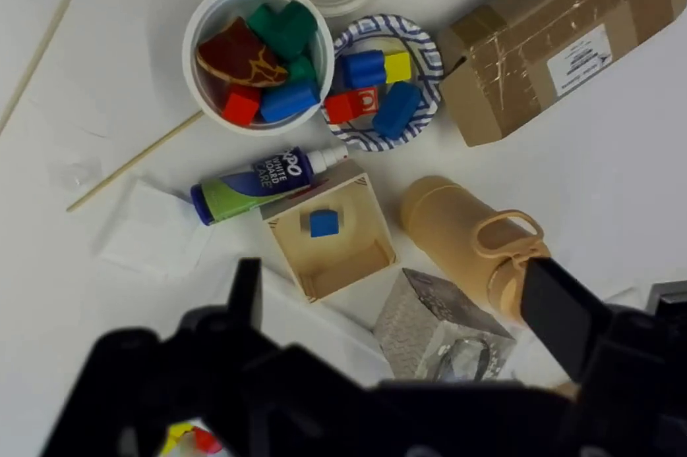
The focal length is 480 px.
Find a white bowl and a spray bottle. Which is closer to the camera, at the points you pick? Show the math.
White bowl: at (212, 13), depth ~ 48.9 cm
Spray bottle: at (227, 195), depth ~ 55.4 cm
Depths: 48.9 < 55.4
Closer to the camera: white bowl
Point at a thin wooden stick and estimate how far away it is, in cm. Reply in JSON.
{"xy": [28, 77], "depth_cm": 51.7}
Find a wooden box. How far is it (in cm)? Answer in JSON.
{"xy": [332, 260], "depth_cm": 66.6}
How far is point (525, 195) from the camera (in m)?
0.68
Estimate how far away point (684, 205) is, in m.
0.74
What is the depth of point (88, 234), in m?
0.59
